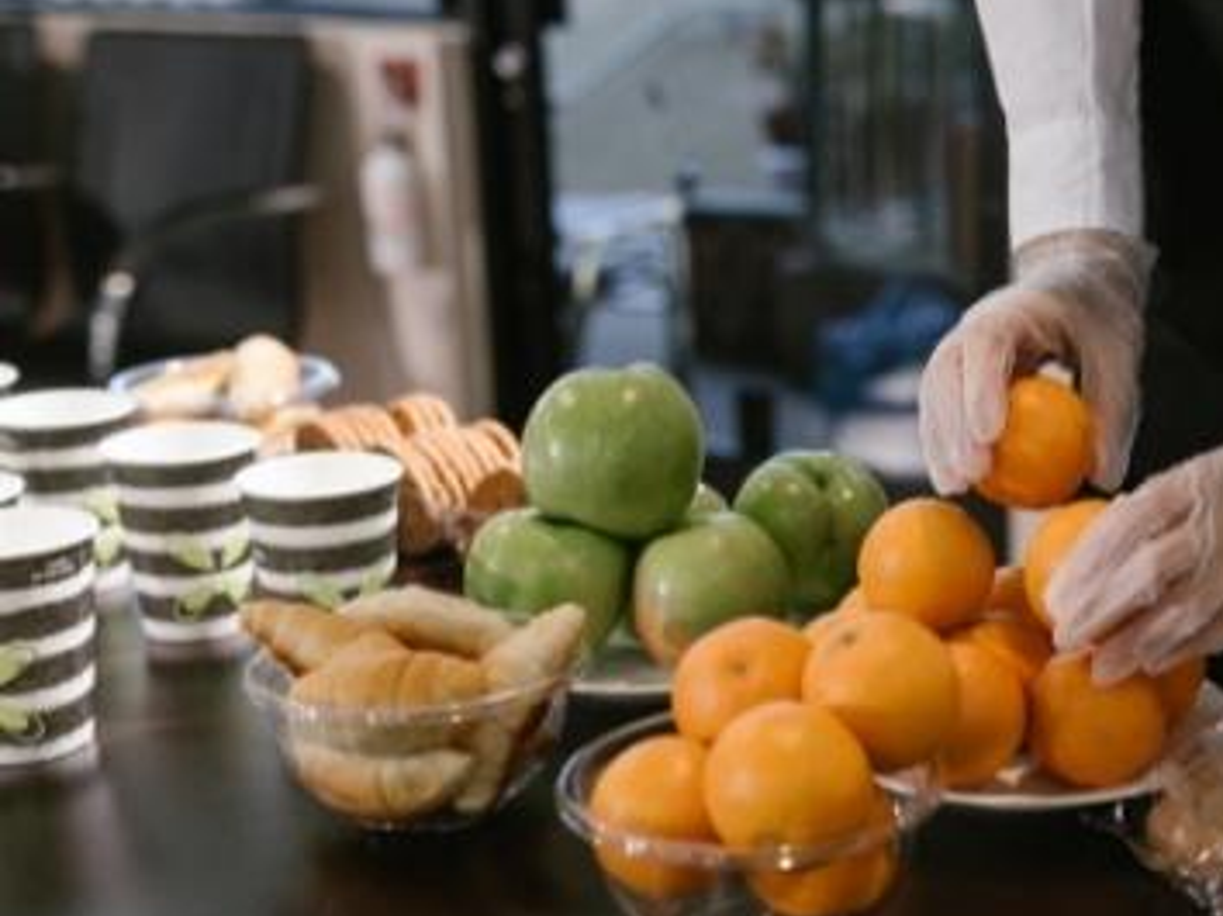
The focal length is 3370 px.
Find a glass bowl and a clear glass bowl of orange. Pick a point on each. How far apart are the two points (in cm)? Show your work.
Glass bowl: at (737, 879), depth: about 147.6 cm
Clear glass bowl of orange: at (741, 803), depth: about 145.2 cm
Gap across the image: about 3.5 cm
Depth gap = 147.6 - 145.2 = 2.4 cm
Straight-line distance = sqrt(gap across the image^2 + depth gap^2) = sqrt(3.5^2 + 2.4^2) = 4.2 cm
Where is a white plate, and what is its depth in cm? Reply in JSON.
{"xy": [1058, 793], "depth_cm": 163.5}
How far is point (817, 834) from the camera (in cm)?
146.0
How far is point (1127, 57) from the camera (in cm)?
201.2
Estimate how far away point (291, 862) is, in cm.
162.0
